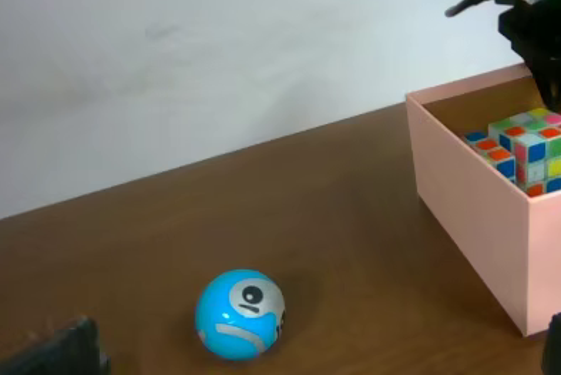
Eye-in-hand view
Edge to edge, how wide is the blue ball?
5.6 centimeters
